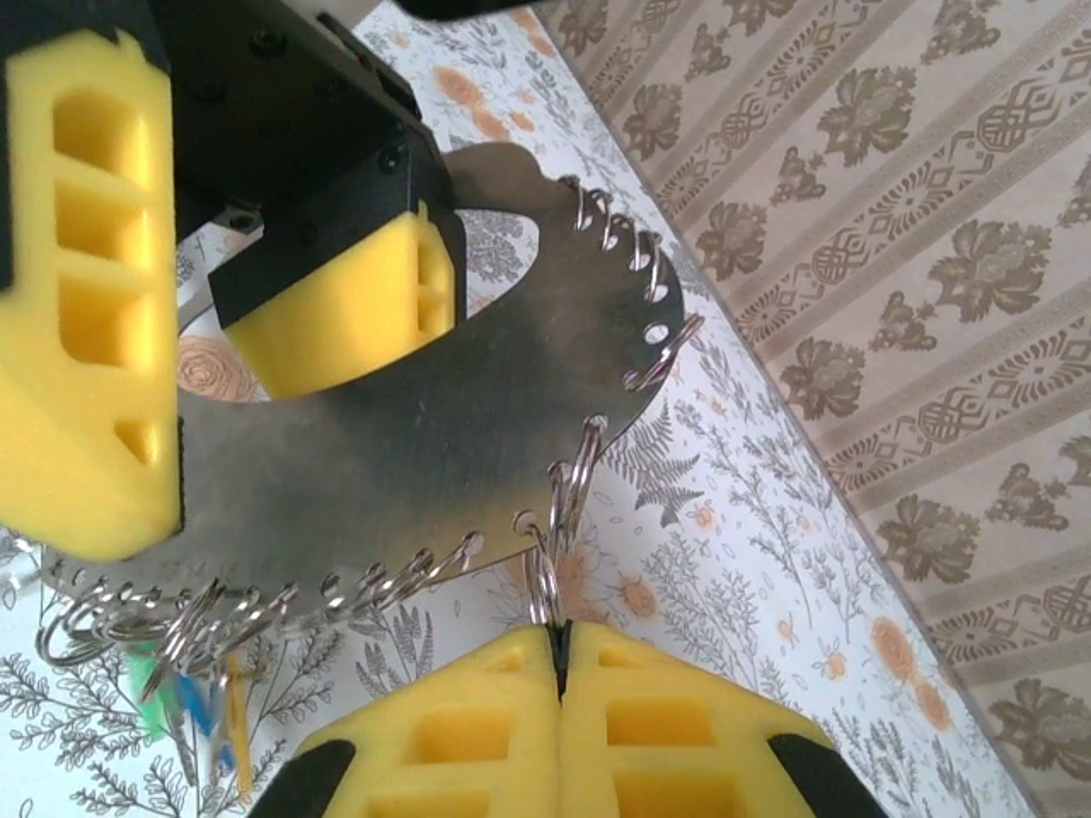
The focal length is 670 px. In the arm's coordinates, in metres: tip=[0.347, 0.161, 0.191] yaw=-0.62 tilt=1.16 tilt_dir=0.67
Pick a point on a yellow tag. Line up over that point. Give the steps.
Yellow tag: at (236, 691)
Where the gripper would land: (255, 800)
Gap right in the image ≈ -0.014 m
Gap up in the image ≈ 0.032 m
Image right, in the arm's axes = (cos(yaw), sin(yaw)) = (cos(-0.62), sin(-0.62)) = (0.814, -0.581)
Image up, in the arm's axes = (-sin(yaw), cos(yaw)) = (0.581, 0.814)
Move = gap right × image right + gap up × image up = -0.014 × (0.814, -0.581) + 0.032 × (0.581, 0.814) = (0.007, 0.034) m
Goal = tip + move = (0.347, 0.161) + (0.007, 0.034) = (0.354, 0.195) m
Length of the move = √(0.007² + 0.034²) = 0.035 m
Already lined up (within 0.02 m)? 0.035 ≥ 0.02, so no
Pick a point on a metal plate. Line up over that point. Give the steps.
Metal plate: at (415, 455)
Where the gripper would land: (255, 800)
Gap right in the image ≈ -0.017 m (measured parallel to the ground, though from here the point appears right of the landing spot)
Gap up in the image ≈ 0.041 m
Image right, in the arm's axes = (cos(yaw), sin(yaw)) = (cos(-0.62), sin(-0.62)) = (0.814, -0.581)
Image up, in the arm's axes = (-sin(yaw), cos(yaw)) = (0.581, 0.814)
Move = gap right × image right + gap up × image up = -0.017 × (0.814, -0.581) + 0.041 × (0.581, 0.814) = (0.010, 0.043) m
Goal = tip + move = (0.347, 0.161) + (0.010, 0.043) = (0.357, 0.204) m
Length of the move = √(0.010² + 0.043²) = 0.044 m
Already lined up (within 0.02 m)? 0.044 ≥ 0.02, so no
